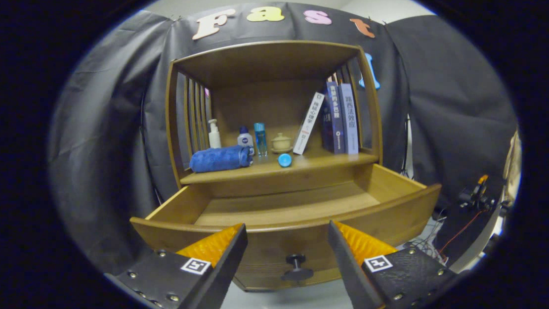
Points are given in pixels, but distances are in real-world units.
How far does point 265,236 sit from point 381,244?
0.123 meters

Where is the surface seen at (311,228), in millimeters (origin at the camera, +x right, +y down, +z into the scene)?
(39, 92, 157)

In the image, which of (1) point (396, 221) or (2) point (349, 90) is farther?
(2) point (349, 90)

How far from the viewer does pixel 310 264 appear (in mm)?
166

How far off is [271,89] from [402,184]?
641mm

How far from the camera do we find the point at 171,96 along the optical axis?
0.342 metres

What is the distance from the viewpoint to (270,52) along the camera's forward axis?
387 mm

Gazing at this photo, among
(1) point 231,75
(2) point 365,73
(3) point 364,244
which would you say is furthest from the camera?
(1) point 231,75

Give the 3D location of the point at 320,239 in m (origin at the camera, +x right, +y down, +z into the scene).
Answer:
(0.052, 0.113, 0.159)

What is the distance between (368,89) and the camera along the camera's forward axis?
1.156 ft

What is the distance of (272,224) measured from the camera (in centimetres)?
16.9

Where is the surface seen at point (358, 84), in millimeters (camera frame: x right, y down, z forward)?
(447, -453, 730)

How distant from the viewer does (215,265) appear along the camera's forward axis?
0.230 ft

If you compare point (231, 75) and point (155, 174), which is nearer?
point (231, 75)

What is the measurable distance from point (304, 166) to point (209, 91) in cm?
57.3

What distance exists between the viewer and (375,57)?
72.9 cm

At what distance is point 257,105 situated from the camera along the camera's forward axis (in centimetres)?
67.7

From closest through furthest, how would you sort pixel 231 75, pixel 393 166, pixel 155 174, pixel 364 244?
pixel 364 244 → pixel 231 75 → pixel 155 174 → pixel 393 166

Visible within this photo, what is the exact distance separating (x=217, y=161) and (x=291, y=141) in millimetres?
380

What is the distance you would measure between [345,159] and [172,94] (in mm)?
499

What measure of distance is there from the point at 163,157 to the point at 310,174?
2.305ft

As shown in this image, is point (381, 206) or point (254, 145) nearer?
point (381, 206)

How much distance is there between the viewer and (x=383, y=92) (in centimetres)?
74.8
